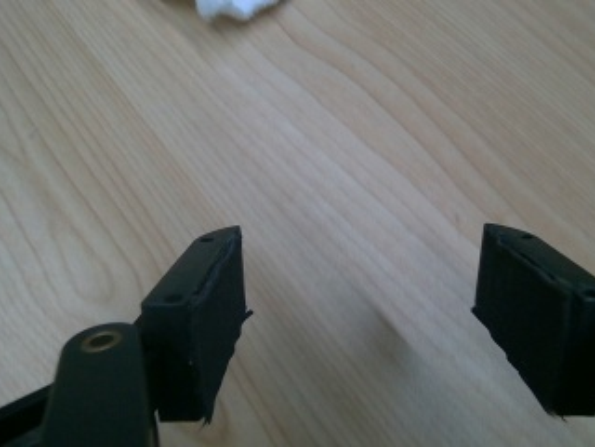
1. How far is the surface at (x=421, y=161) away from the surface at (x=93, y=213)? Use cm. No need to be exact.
Roughly 11 cm
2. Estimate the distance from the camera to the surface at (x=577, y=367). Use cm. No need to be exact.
Roughly 6 cm
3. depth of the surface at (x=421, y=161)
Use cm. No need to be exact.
Roughly 15 cm
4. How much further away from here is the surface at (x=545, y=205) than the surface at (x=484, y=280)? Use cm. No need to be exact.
Roughly 6 cm
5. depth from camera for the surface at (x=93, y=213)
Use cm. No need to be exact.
Roughly 13 cm
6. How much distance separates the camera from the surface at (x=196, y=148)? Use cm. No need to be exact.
Roughly 14 cm
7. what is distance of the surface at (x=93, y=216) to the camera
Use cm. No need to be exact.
Roughly 13 cm
